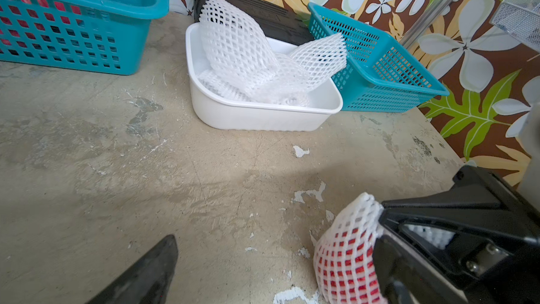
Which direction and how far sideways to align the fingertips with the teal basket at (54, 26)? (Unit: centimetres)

left by 21.3 cm

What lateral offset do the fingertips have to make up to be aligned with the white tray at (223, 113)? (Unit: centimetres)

left by 6.5 cm

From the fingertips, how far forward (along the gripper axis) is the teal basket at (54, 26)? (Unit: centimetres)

15.3 cm

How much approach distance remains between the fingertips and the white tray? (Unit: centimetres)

16.7 cm

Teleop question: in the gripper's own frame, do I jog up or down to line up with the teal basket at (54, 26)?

up

